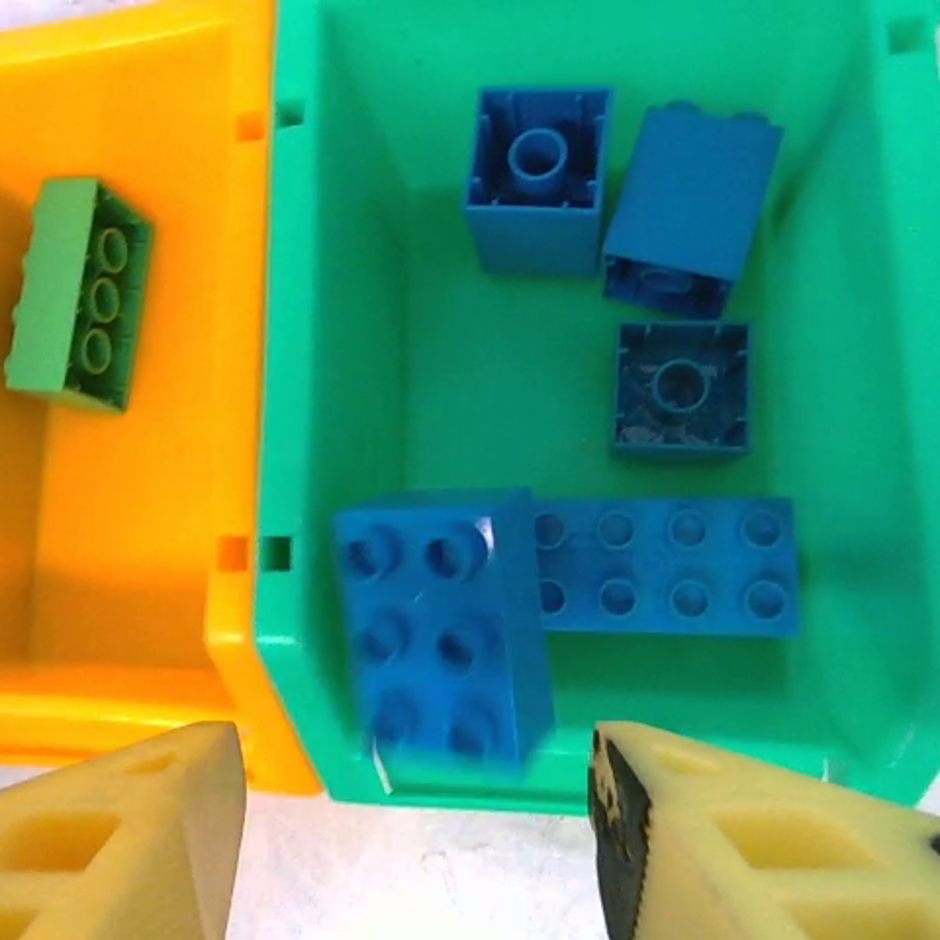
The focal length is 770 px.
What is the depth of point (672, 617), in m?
0.178
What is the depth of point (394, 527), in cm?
14.1
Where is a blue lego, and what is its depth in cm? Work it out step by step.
Location: (678, 239)
Edge pixels: (659, 307), (714, 117)
Apparent size = sqrt((714 - 659)^2 + (307 - 117)^2) = 198 px
Actual size: about 4.6 cm
Depth = focal length * actual size / apparent size = 770 * 4.6 / 198 = 17.9 cm
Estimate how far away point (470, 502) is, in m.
0.143
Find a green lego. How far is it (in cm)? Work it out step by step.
Location: (79, 312)
Edge pixels: (63, 404), (97, 182)
Apparent size = sqrt((97 - 63)^2 + (404 - 182)^2) = 225 px
Actual size: about 6.5 cm
Depth = focal length * actual size / apparent size = 770 * 6.5 / 225 = 22.2 cm
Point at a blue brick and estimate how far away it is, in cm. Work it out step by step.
Location: (439, 566)
Edge pixels: (351, 641), (538, 621)
Apparent size = sqrt((538 - 351)^2 + (641 - 621)^2) = 188 px
Actual size: about 3.7 cm
Depth = focal length * actual size / apparent size = 770 * 3.7 / 188 = 15.2 cm
